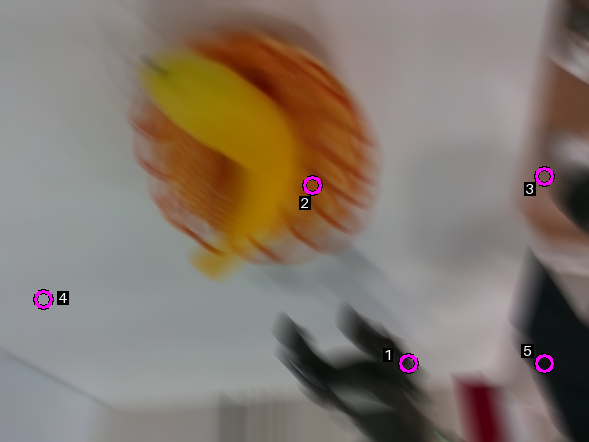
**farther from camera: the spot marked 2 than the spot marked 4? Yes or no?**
No.

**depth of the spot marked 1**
42.2 centimeters.

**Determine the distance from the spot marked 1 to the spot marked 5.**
98.9 centimeters.

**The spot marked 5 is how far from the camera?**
125.9 centimeters.

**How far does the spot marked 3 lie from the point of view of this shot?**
157.7 centimeters.

